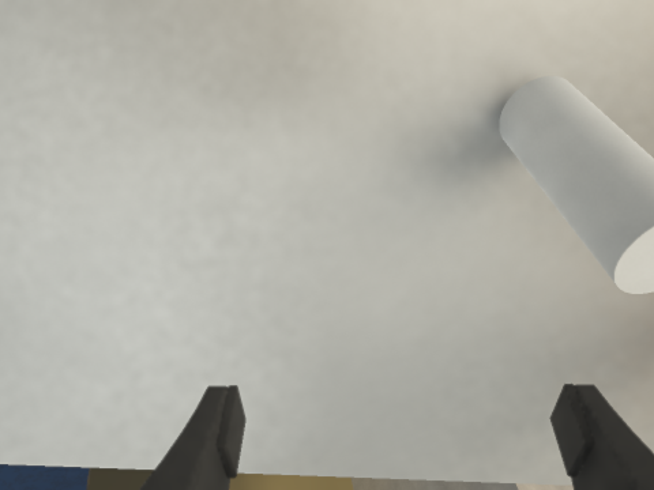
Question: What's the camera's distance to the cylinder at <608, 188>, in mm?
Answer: 147 mm

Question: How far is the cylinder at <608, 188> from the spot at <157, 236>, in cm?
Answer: 15.5 cm

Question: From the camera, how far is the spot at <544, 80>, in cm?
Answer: 18.7 cm

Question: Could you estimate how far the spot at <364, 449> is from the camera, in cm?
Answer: 35.4 cm

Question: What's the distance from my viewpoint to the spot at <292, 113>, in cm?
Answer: 18.3 cm

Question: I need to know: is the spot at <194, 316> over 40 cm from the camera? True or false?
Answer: false

